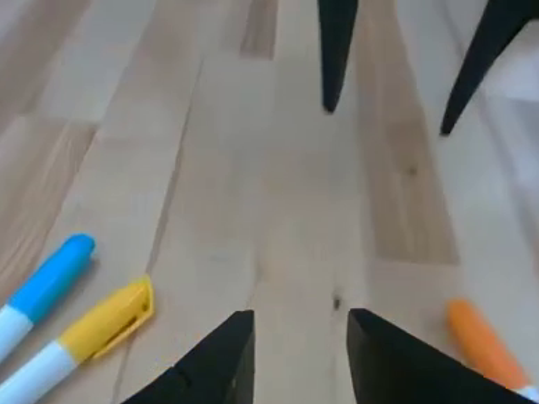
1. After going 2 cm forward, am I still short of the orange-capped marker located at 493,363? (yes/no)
Yes
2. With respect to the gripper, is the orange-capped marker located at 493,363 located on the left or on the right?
right
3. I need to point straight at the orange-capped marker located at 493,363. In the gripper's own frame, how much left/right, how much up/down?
Right: 7.0 cm and down: 3.4 cm
